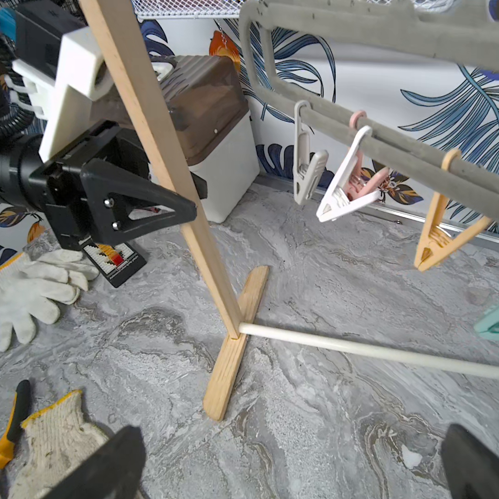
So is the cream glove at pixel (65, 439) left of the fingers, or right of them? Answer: left
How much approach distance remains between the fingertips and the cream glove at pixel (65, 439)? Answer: 19.5 cm
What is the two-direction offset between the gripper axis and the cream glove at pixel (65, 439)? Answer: 29.4 cm left, 26.9 cm down
